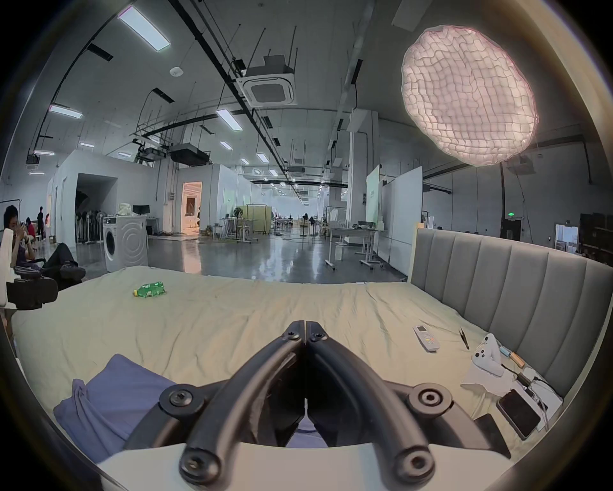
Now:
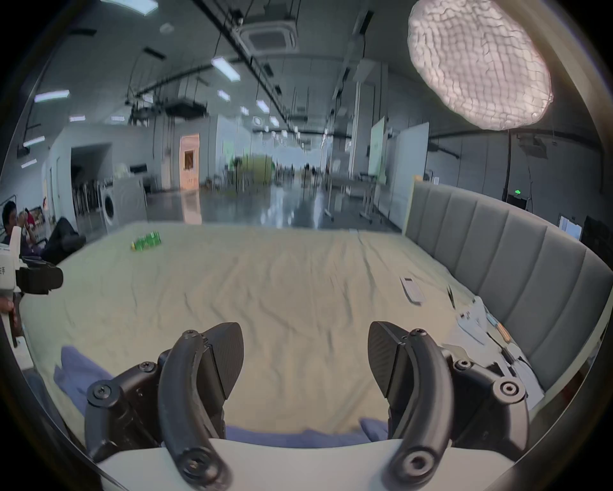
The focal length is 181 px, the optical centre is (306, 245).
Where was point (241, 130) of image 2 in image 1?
[241, 180]
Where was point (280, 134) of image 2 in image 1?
[279, 185]
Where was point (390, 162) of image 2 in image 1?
[387, 209]
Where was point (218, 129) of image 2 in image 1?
[220, 178]
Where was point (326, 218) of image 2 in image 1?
[327, 267]
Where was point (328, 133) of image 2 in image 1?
[324, 183]
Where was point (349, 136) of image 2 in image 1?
[344, 185]
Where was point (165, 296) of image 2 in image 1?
[173, 354]
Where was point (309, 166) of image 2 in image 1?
[308, 216]
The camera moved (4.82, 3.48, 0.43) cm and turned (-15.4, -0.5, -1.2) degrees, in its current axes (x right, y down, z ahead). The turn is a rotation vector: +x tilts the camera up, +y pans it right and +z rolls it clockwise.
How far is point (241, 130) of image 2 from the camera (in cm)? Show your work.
In image 1: (241, 180)
Lens distortion: too large to triangulate
Depth by eye ~ 608.6 cm
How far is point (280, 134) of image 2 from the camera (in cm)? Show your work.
In image 1: (279, 185)
Lens distortion: too large to triangulate
Depth by eye ~ 634.2 cm
